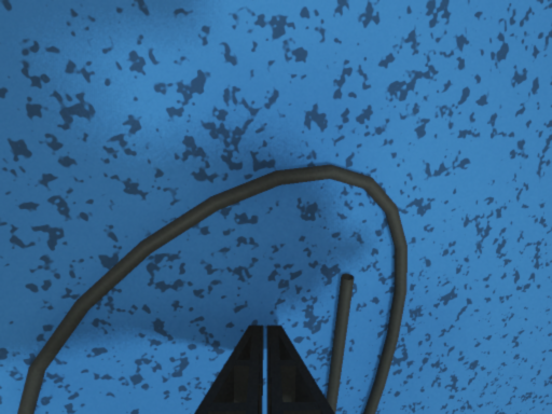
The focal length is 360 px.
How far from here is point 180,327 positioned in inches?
4.42

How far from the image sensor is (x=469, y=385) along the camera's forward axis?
0.529ft

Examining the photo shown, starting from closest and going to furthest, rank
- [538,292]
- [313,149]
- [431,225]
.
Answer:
[313,149] < [431,225] < [538,292]

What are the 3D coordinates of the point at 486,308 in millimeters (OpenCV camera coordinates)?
(86, 41, 147)

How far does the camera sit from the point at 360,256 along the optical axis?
122 millimetres

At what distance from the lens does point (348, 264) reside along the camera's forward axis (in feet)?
0.398

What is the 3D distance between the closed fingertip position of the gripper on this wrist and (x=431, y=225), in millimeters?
69

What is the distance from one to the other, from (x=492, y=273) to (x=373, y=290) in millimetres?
52

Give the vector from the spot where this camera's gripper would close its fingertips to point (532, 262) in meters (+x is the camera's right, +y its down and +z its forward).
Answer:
(0.106, -0.022, 0.026)

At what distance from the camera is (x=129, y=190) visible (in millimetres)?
95

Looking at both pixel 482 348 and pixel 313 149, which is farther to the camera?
pixel 482 348

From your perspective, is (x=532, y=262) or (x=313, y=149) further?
(x=532, y=262)

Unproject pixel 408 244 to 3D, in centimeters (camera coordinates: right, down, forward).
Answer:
(4.6, 1.3, 12.5)

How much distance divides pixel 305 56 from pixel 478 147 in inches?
2.63

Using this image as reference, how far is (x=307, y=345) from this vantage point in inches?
5.06

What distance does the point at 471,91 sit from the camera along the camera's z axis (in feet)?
0.367

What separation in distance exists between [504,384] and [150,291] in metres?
0.166

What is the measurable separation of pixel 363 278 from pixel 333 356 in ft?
0.100

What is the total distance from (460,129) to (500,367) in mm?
116

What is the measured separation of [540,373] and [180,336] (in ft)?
0.564

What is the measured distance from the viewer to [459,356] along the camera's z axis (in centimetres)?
15.3

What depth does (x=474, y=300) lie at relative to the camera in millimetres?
144

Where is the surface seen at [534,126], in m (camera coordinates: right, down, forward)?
(0.088, -0.027, 0.123)

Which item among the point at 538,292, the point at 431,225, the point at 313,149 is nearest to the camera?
the point at 313,149
